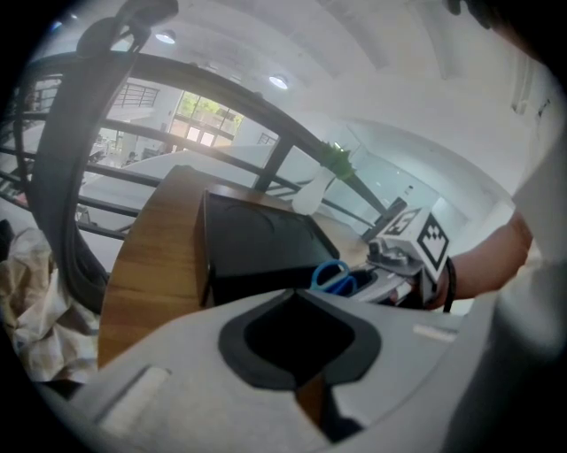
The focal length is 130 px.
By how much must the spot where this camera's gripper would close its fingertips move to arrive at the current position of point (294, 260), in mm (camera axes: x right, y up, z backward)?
(-2, 0, -84)

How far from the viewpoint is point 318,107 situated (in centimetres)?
302.4

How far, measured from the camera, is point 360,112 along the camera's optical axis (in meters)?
2.004

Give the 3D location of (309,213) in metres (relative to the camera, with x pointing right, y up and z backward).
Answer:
(0.077, 0.045, -0.533)

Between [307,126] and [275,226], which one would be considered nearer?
[275,226]

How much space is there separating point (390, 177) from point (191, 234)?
4518 mm

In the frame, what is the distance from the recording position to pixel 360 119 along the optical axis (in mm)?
2046

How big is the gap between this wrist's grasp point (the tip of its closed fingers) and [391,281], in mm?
102

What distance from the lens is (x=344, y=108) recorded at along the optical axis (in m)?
2.348

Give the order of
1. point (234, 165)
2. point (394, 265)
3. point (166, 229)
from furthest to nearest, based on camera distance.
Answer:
point (234, 165) > point (166, 229) > point (394, 265)

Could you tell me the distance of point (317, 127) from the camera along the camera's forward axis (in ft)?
10.289

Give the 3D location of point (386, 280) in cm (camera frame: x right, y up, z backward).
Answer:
(10.8, -6.2, -12.5)

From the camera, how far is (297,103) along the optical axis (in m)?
3.896

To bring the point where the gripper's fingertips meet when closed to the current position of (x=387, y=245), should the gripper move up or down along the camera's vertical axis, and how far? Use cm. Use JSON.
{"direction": "up", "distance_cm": 2.4}

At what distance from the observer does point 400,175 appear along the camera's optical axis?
118.27 inches

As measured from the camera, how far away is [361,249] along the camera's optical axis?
26.28 inches

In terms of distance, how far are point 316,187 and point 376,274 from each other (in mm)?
406

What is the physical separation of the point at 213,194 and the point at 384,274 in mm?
259

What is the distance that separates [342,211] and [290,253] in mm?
856

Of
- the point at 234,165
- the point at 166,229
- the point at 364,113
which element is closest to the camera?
the point at 166,229

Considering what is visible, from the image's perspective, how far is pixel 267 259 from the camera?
164mm

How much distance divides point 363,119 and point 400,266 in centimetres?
299.5

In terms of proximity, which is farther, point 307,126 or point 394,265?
point 307,126

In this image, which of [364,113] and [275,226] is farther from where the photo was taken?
[364,113]

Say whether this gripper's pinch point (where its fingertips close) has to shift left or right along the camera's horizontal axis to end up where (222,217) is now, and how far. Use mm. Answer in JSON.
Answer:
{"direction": "left", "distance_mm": 101}

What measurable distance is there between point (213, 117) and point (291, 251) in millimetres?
7642

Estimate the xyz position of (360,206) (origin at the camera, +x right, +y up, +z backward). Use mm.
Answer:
(2110, 557, -3785)
